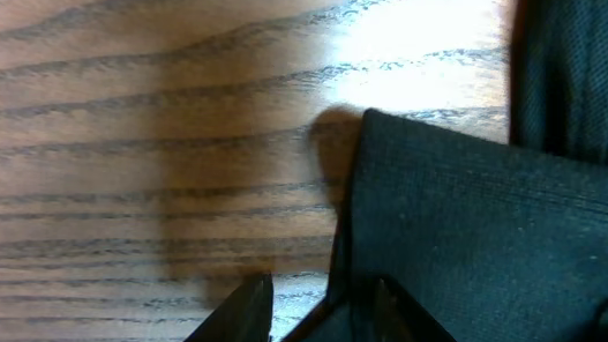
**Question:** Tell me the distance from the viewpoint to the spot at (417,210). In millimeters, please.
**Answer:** I'd say 91 millimeters.

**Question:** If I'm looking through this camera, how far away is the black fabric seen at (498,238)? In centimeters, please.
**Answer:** The depth is 9.1 centimeters.

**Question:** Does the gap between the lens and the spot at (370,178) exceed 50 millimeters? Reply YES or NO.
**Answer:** YES

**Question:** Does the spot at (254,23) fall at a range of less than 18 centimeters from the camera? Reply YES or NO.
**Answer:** YES

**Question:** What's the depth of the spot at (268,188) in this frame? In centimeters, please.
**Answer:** The depth is 9.3 centimeters.

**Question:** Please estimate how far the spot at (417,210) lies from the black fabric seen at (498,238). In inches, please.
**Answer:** Approximately 0.9 inches.

